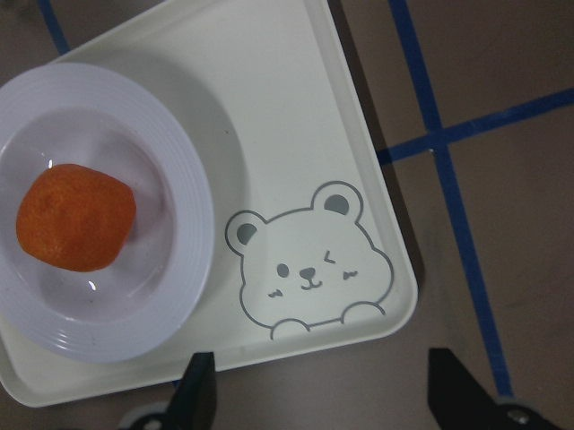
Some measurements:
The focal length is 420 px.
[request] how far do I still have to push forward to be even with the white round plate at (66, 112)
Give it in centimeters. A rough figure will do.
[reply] 15 centimeters
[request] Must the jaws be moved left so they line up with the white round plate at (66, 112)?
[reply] yes
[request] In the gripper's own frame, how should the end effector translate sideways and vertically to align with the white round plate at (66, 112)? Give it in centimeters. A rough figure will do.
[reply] 17 centimeters left, 11 centimeters up
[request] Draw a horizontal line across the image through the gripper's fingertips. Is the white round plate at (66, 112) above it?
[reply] yes
